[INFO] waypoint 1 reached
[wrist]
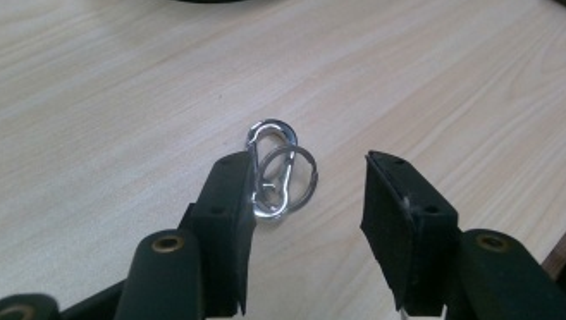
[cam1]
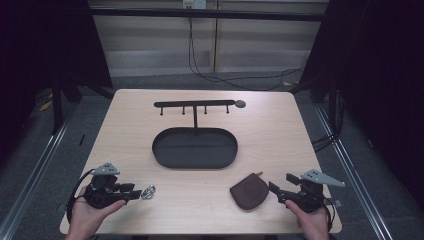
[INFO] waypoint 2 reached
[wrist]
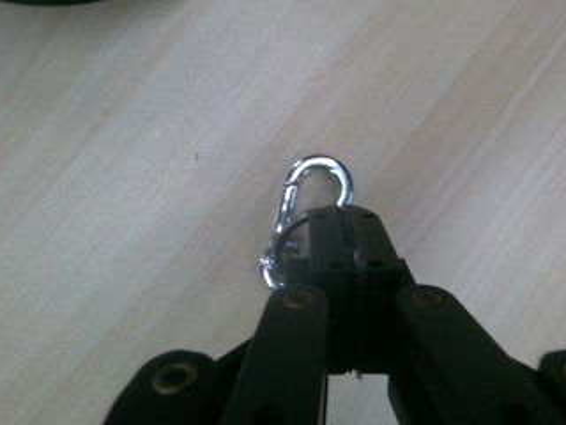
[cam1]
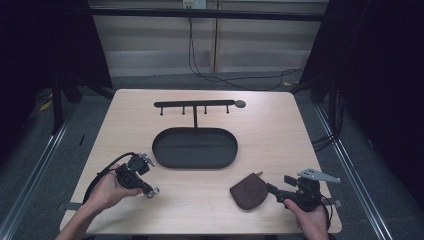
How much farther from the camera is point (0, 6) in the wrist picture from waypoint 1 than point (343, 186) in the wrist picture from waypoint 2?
3.2 cm
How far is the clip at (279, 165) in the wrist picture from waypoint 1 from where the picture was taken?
roughly 17.3 cm
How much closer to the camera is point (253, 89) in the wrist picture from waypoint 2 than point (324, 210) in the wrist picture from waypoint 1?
3.9 cm
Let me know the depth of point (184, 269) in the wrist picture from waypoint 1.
roughly 6.4 cm
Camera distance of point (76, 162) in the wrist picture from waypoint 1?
roughly 15.0 cm
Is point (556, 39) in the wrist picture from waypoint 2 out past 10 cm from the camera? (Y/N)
Y
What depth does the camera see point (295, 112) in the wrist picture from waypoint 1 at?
roughly 18.5 cm
